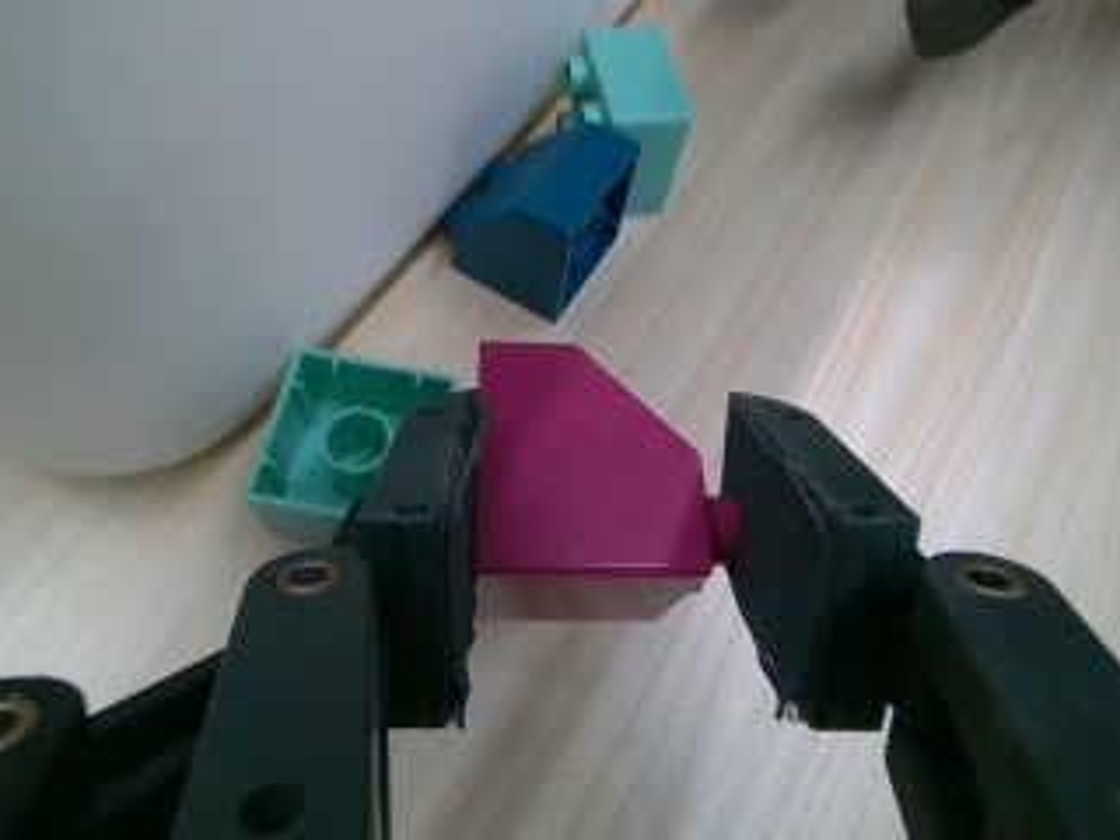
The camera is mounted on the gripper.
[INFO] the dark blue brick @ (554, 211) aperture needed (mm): 34
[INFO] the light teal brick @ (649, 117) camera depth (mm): 167
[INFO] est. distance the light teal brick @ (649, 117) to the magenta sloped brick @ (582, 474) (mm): 102
